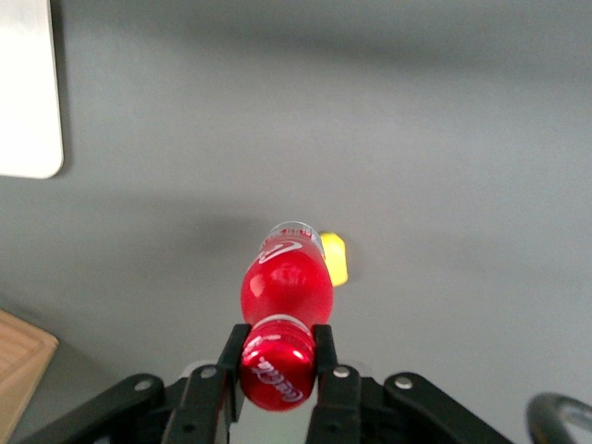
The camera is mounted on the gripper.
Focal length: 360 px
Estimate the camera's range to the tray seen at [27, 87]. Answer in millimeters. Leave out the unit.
473
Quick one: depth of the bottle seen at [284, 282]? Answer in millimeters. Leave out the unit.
167
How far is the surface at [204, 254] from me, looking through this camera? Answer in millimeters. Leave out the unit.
543
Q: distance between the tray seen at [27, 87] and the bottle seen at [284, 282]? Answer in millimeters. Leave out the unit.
516
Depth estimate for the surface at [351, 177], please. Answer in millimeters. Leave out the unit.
515
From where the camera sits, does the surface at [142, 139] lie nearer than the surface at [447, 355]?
yep
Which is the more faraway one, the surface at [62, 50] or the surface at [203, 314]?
surface at [203, 314]
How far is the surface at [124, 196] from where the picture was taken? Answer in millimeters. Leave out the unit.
518
